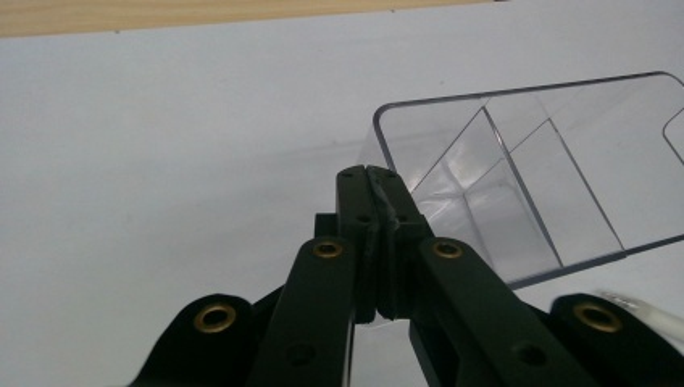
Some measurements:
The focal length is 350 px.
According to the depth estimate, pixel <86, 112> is 8.0 inches from the camera.
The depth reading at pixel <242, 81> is 9.0 inches.
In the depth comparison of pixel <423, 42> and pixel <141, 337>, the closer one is pixel <141, 337>.
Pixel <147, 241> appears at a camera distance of 7.0 inches.
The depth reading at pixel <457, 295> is 2.4 inches.
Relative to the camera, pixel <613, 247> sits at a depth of 8.6 inches.
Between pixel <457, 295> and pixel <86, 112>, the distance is 9.1 inches.
